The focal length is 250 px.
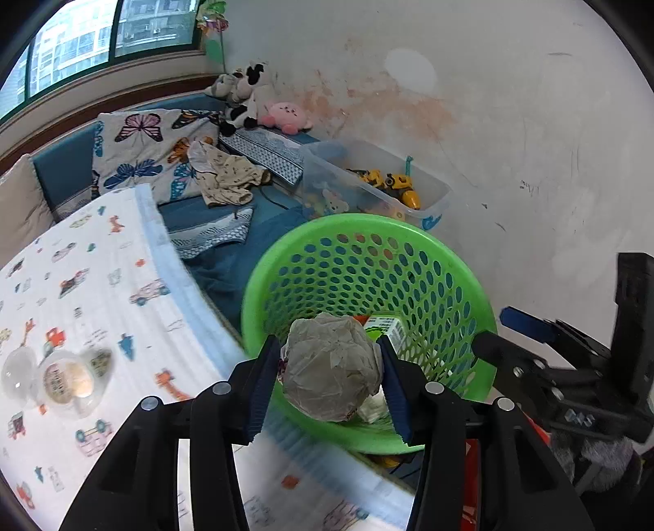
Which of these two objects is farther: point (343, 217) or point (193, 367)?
point (343, 217)

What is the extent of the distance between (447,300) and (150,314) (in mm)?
359

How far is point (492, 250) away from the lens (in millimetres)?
729

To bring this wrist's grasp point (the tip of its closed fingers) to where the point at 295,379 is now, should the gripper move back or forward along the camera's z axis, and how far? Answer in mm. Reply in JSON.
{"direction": "back", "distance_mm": 31}

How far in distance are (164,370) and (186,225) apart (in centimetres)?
70.3

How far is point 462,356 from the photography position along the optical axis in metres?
0.263

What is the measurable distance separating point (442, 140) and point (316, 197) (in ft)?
1.520

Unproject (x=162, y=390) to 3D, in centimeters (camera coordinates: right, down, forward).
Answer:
(-14.2, 9.7, 16.9)

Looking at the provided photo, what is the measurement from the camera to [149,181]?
29.06 inches

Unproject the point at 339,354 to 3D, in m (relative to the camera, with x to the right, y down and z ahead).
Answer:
(0.005, 0.031, 0.098)

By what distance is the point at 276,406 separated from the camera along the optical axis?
0.185m

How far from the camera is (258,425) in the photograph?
71 mm

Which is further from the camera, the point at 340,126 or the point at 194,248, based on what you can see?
the point at 340,126

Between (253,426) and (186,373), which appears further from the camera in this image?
(186,373)

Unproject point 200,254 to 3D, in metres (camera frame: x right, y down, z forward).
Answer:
(-0.360, -0.067, 0.655)

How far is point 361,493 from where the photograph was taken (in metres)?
0.145

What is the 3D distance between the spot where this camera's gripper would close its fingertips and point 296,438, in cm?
10.4

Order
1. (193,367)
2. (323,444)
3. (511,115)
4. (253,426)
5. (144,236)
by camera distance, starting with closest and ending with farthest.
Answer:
(253,426) < (323,444) < (193,367) < (144,236) < (511,115)

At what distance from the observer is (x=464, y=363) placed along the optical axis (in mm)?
251

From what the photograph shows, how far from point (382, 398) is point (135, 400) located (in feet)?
0.905

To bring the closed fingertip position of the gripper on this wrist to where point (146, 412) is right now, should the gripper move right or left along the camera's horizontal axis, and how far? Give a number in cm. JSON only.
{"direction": "left", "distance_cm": 5.6}

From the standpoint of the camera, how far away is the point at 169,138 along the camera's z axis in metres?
0.769

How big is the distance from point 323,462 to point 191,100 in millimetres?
1359

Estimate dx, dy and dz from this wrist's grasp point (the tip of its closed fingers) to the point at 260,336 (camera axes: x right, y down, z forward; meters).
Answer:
(-0.054, 0.014, 0.071)

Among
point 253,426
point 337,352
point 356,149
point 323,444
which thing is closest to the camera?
point 253,426

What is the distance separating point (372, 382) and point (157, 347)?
0.666ft

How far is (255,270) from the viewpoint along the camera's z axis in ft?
0.782
